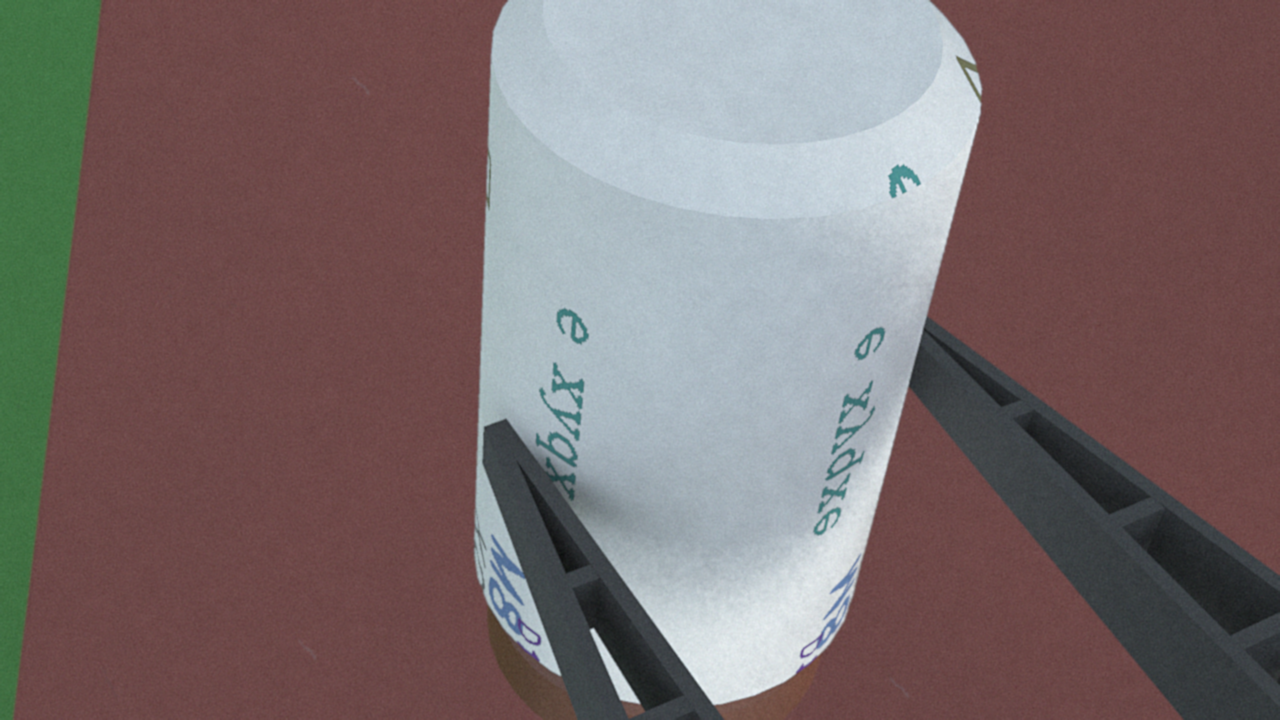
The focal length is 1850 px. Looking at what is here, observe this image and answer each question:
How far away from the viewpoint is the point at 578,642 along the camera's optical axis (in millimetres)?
226

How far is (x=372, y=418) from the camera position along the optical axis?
560 millimetres

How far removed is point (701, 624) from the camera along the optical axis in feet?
0.863

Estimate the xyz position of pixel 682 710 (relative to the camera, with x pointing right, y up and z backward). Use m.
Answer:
(0.005, -0.042, -0.220)

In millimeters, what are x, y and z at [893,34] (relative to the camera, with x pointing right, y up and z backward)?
(31, 40, -229)

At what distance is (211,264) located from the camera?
56.9 centimetres

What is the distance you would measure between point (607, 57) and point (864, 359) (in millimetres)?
51

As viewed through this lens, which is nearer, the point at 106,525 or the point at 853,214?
the point at 853,214

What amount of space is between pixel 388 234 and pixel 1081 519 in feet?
1.161

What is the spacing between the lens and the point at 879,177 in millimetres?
215

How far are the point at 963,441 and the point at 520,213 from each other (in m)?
0.080

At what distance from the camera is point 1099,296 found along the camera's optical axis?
565 millimetres

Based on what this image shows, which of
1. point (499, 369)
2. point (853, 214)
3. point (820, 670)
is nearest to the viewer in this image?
point (853, 214)

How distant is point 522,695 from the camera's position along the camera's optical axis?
0.296 metres

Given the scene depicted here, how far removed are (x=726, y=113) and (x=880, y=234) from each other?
0.023 metres

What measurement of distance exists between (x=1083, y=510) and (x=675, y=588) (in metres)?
0.056

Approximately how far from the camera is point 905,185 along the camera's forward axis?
0.216m

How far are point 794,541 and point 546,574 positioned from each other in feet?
0.130

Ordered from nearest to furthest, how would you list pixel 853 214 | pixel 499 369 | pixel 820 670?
pixel 853 214 < pixel 499 369 < pixel 820 670

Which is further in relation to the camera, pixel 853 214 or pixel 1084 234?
pixel 1084 234

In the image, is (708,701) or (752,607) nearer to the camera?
(708,701)

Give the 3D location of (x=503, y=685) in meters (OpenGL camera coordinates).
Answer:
(-0.040, -0.096, -0.545)

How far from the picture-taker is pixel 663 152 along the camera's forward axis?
21.1cm
